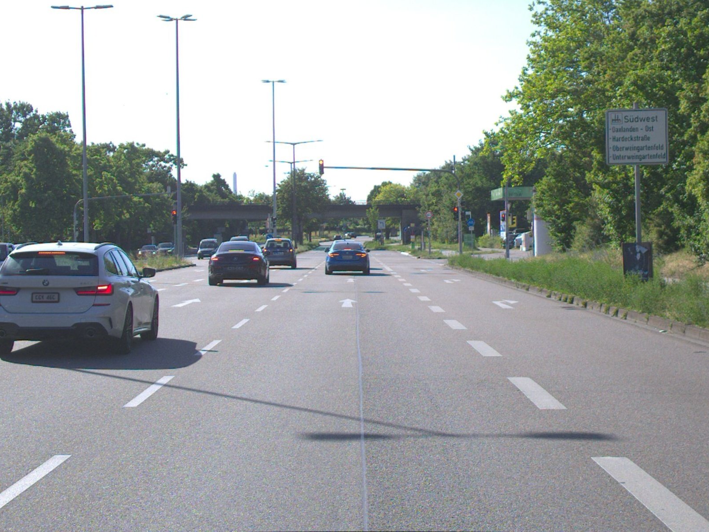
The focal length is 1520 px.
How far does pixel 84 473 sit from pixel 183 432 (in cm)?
217

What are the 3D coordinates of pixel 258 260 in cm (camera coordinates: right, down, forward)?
(-307, -16, 4854)

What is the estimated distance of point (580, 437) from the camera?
11.6 m

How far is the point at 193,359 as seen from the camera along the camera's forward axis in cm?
1847

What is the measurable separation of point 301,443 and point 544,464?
6.26 ft

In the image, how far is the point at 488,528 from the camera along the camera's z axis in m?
7.96

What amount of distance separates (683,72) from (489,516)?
35363 millimetres

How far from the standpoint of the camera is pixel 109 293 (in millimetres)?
18528

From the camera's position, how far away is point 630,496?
8855 mm

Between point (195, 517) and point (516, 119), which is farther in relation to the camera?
point (516, 119)

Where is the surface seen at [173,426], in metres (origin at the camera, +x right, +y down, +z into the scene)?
(-1.43, 1.26, 12.02)

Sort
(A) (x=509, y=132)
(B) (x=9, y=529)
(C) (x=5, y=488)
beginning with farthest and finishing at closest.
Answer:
(A) (x=509, y=132) > (C) (x=5, y=488) > (B) (x=9, y=529)

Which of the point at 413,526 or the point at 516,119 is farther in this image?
the point at 516,119

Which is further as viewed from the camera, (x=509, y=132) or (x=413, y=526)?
(x=509, y=132)

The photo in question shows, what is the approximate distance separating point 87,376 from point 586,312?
1611 cm

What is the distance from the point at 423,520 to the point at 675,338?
51.6 feet

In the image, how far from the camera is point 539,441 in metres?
11.4

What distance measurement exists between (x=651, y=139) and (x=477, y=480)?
78.4ft

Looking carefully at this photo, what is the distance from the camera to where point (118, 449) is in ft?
35.2

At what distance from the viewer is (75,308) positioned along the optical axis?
18.4m

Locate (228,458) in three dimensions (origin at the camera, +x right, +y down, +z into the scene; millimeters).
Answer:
(-852, 1298, 10312)

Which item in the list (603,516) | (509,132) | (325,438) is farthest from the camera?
(509,132)

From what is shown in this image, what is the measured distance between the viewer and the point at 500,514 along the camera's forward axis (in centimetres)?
843
